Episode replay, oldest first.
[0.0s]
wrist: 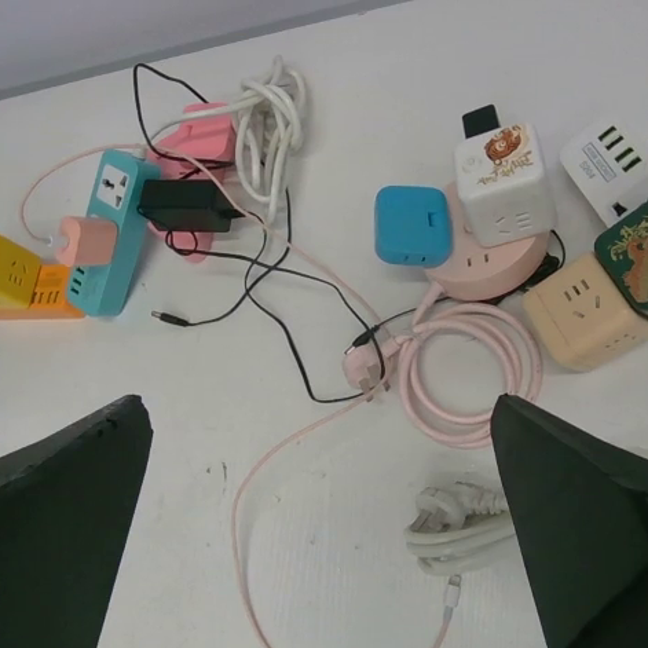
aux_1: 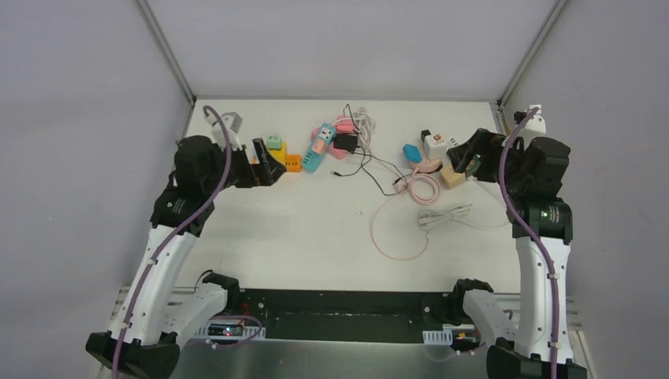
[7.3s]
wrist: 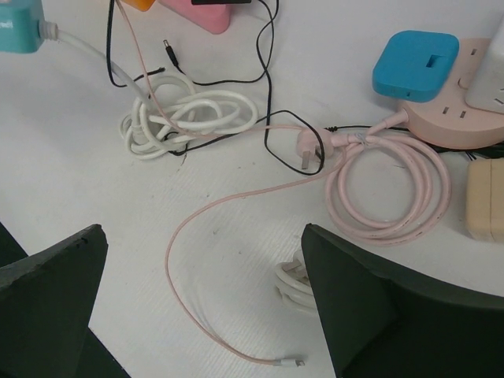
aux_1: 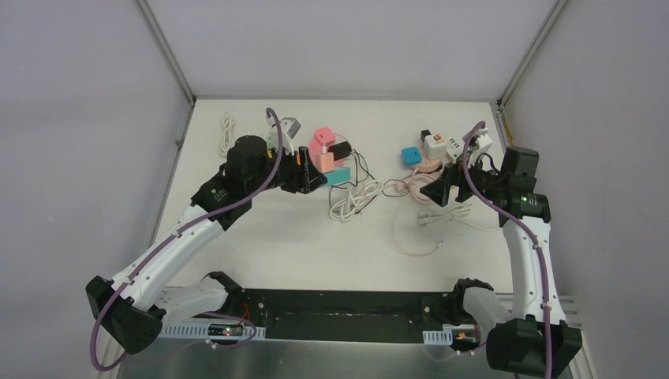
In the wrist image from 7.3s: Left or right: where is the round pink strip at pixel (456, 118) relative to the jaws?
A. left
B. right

B

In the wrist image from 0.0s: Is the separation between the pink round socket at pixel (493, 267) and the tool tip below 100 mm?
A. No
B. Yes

A

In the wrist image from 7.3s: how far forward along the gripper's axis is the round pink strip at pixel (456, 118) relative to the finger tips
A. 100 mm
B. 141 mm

B

